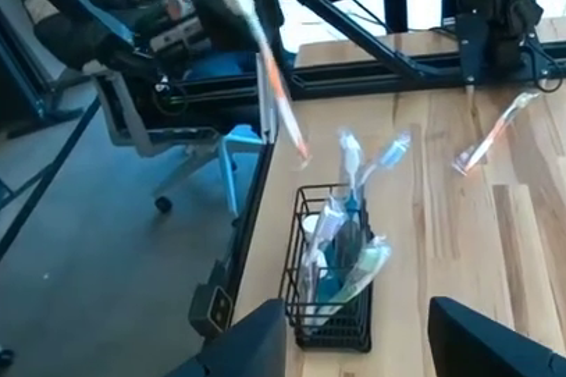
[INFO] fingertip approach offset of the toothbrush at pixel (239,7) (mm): 334
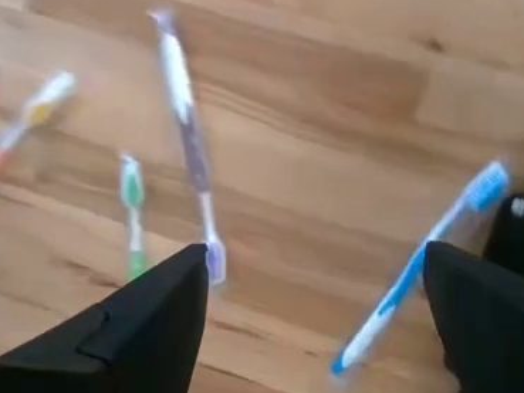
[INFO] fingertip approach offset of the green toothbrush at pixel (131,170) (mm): 219
